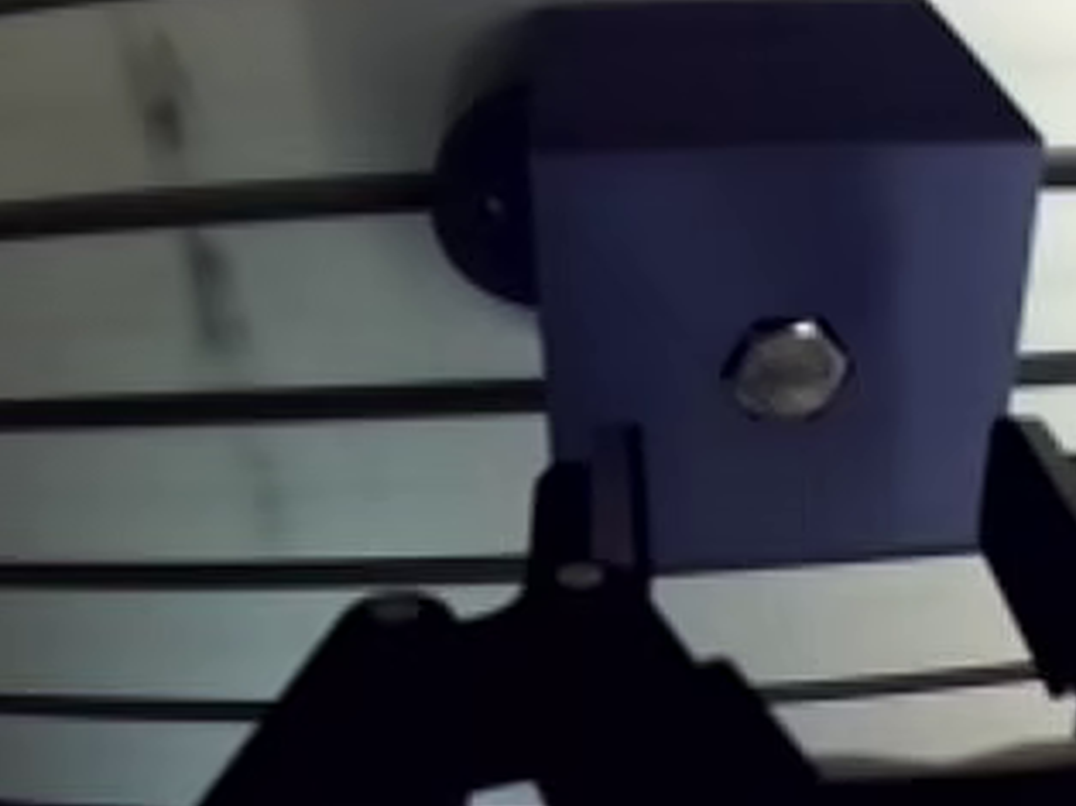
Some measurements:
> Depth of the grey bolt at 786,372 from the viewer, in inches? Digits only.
7.8
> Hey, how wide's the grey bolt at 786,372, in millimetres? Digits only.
19
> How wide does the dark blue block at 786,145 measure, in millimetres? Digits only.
73
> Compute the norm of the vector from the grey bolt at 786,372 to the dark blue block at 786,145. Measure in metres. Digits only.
0.036
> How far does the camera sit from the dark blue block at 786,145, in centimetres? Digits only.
18.3
